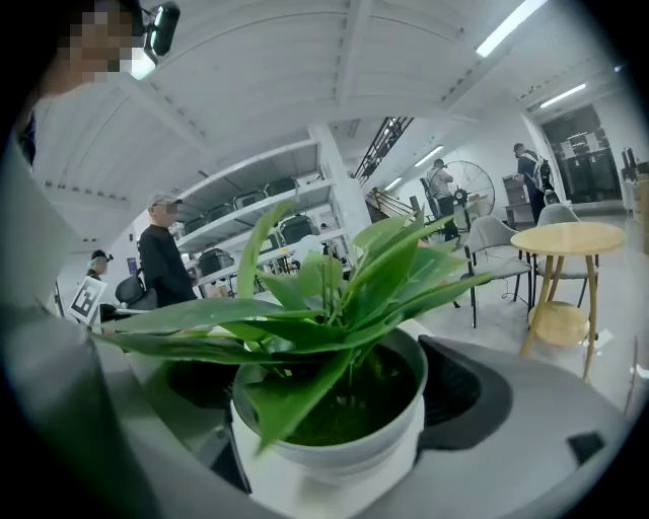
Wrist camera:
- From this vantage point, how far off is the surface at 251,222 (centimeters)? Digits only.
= 155
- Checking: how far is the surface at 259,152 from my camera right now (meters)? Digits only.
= 2.01
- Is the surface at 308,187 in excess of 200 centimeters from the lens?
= no
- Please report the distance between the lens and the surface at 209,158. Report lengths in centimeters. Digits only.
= 169
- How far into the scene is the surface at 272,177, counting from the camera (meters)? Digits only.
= 1.56
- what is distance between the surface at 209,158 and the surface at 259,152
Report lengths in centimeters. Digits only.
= 77
